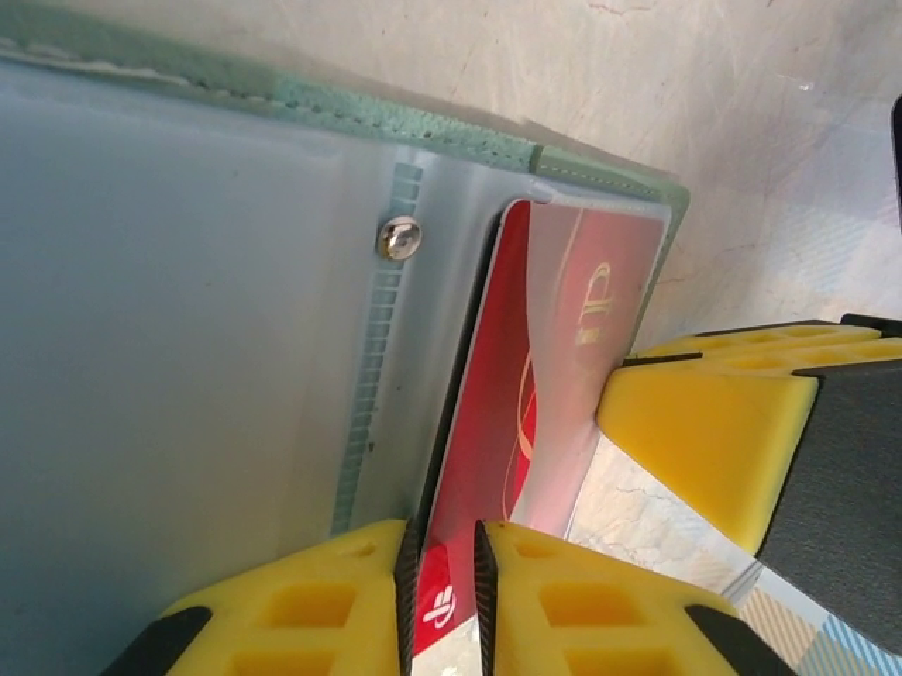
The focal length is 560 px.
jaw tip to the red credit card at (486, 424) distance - 2.2 centimeters
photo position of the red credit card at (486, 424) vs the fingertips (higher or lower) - higher
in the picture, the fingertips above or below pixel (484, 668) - above
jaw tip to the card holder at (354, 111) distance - 6.9 centimeters
